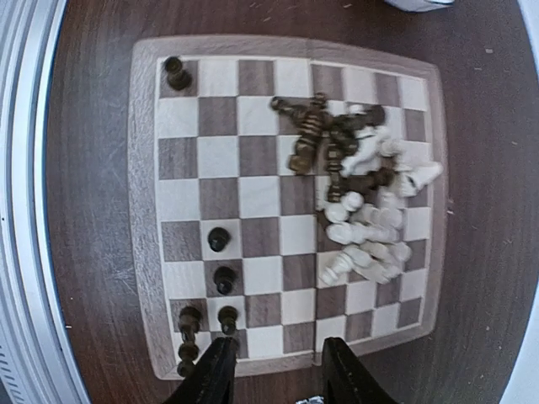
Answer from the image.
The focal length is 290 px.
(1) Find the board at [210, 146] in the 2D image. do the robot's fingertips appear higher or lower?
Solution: The robot's fingertips are lower in the 2D image.
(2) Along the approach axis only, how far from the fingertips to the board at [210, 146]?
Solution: Roughly 13.8 centimetres ahead of the tips.
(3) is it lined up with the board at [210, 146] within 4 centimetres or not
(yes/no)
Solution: No
